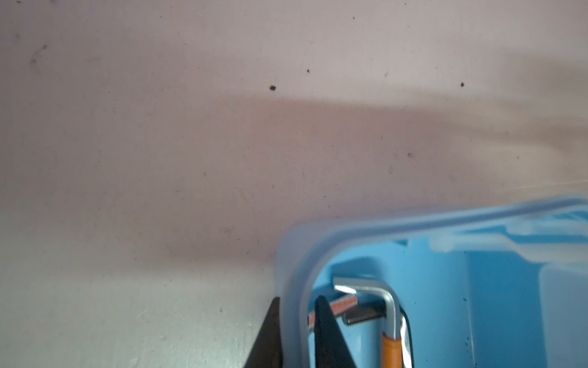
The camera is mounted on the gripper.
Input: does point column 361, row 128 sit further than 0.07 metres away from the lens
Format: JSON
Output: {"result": true}
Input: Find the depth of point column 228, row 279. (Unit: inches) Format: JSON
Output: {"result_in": 5.3}
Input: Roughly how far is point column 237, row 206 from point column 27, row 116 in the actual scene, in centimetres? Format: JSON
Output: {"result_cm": 10.9}
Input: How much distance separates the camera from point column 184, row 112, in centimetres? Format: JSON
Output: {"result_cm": 13.1}
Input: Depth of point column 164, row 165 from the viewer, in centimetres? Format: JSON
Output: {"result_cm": 12.8}
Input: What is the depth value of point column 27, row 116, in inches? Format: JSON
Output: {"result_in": 4.5}
